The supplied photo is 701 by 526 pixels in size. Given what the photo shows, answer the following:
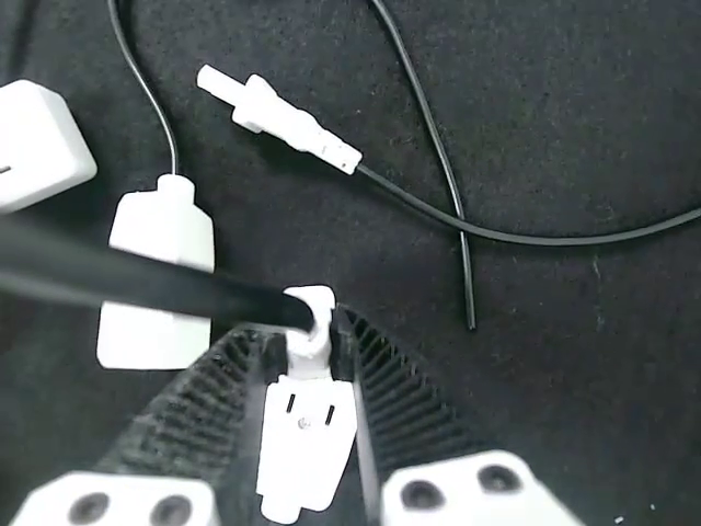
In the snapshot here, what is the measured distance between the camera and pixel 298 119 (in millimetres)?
144

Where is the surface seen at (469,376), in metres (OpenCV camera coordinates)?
(0.040, 0.039, 0.161)

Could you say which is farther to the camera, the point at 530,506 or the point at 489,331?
the point at 489,331

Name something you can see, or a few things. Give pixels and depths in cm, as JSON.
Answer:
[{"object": "loose plug", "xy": [279, 110], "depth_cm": 14.3}, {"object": "white socket", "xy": [307, 433], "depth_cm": 14.6}]

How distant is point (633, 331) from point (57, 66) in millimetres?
205

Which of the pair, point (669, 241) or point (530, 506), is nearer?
point (530, 506)

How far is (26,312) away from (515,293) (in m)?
0.160

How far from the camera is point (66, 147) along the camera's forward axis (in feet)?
0.470

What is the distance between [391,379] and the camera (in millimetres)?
104

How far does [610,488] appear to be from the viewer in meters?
0.161

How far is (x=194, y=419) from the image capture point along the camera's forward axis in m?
0.090

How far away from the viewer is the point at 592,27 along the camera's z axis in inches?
6.24

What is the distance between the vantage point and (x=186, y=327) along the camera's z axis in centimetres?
14.2

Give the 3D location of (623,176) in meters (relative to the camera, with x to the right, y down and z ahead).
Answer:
(0.089, -0.025, 0.159)

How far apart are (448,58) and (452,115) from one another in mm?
18

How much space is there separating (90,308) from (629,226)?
0.578 feet

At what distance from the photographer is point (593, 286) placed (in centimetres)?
16.0
